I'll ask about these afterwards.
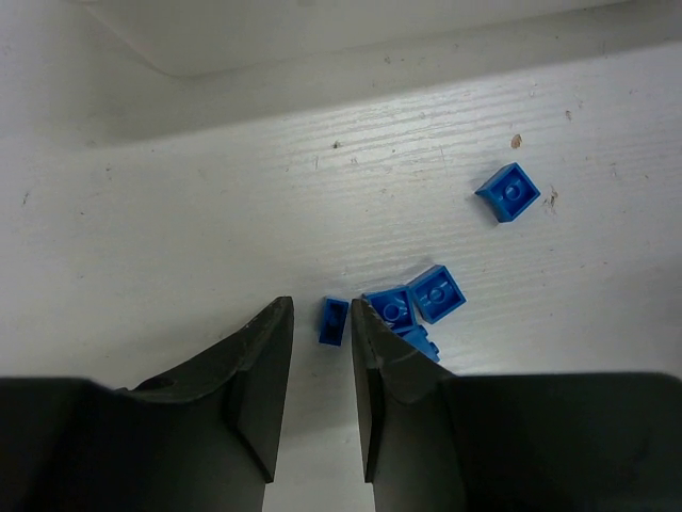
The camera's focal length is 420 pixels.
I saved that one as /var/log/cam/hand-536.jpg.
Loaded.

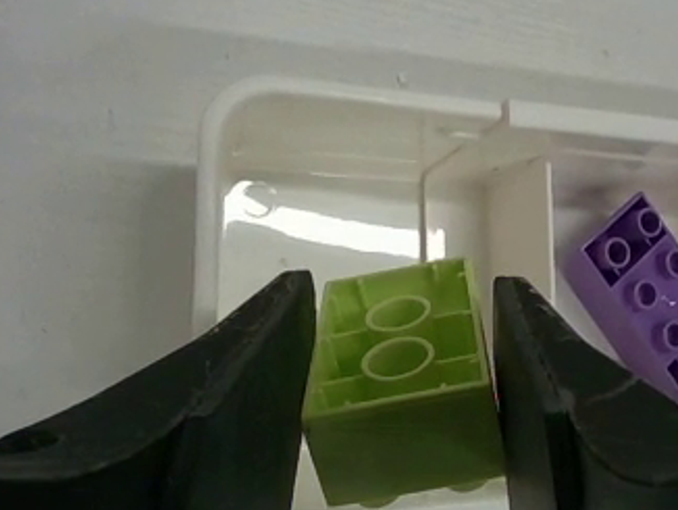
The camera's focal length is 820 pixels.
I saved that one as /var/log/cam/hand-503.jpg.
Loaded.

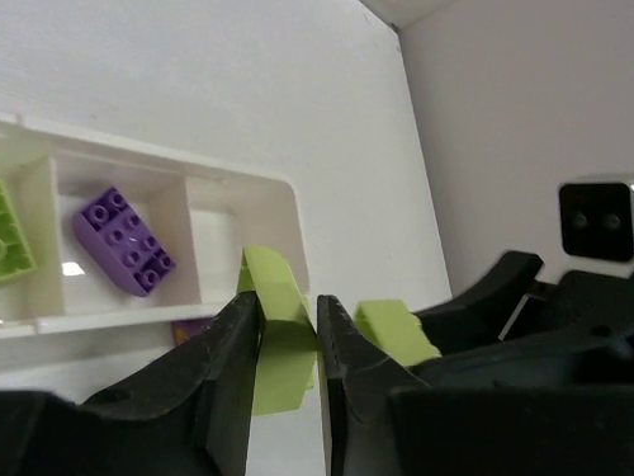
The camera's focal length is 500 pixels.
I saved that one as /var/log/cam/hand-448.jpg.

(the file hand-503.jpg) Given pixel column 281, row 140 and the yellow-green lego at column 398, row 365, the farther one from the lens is pixel column 281, row 140.
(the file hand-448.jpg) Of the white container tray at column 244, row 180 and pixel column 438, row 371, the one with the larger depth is the white container tray at column 244, row 180.
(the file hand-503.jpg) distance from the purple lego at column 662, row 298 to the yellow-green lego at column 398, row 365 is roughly 0.134 meters
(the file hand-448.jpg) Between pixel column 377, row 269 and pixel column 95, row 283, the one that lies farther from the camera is pixel column 377, row 269.
